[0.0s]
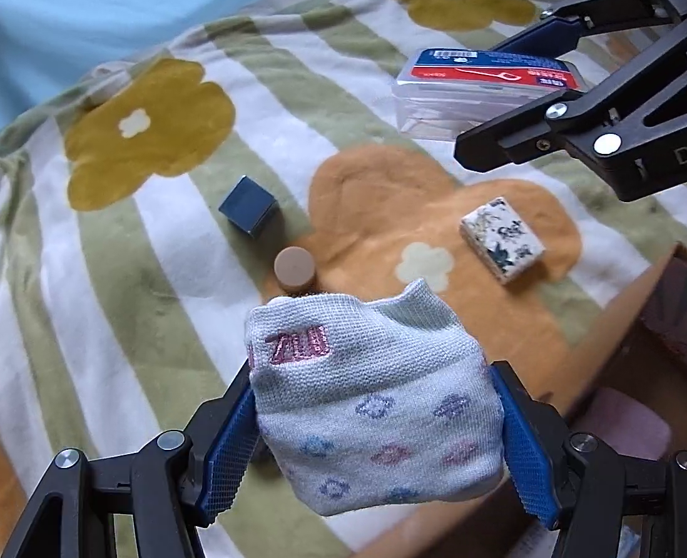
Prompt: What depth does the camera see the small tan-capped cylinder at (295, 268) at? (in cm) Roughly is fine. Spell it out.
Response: Thirty-two centimetres

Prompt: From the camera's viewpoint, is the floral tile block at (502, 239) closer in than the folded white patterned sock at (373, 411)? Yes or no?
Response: No

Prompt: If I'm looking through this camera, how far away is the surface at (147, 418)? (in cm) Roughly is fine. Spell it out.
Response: Twenty-eight centimetres

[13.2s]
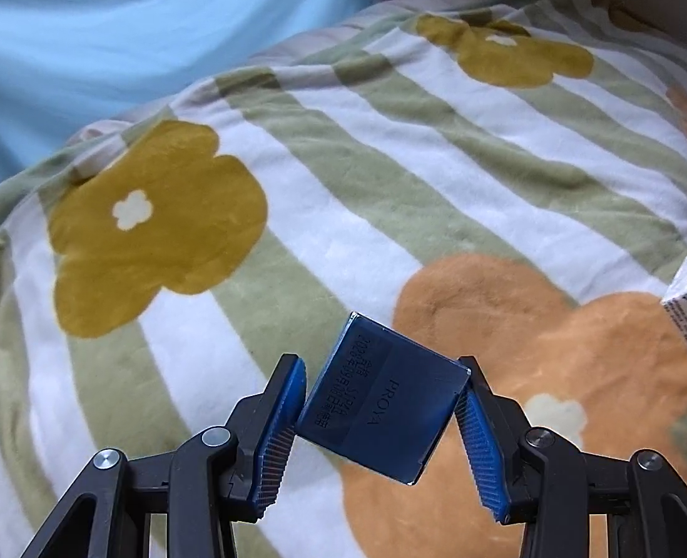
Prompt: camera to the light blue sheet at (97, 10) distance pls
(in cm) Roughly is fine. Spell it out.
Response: Fifty centimetres

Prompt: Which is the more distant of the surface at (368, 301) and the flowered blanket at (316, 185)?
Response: The flowered blanket at (316, 185)

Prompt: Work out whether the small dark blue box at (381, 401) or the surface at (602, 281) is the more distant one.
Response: The surface at (602, 281)

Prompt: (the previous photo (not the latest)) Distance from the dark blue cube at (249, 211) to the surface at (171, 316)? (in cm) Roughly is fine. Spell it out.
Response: Twelve centimetres

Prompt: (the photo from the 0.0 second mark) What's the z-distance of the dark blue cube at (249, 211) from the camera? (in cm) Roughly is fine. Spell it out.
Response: Thirty-two centimetres

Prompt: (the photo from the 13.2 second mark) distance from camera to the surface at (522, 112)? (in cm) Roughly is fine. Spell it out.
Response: Thirty-eight centimetres

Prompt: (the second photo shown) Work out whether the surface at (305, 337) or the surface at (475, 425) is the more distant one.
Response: The surface at (305, 337)

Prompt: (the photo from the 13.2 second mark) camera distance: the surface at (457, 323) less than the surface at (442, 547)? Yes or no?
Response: No

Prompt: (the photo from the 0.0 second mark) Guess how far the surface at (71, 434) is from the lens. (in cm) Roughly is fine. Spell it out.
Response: Twenty-seven centimetres

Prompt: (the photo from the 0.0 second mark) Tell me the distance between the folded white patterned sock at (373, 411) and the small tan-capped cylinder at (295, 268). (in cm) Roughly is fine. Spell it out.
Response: Twenty-three centimetres

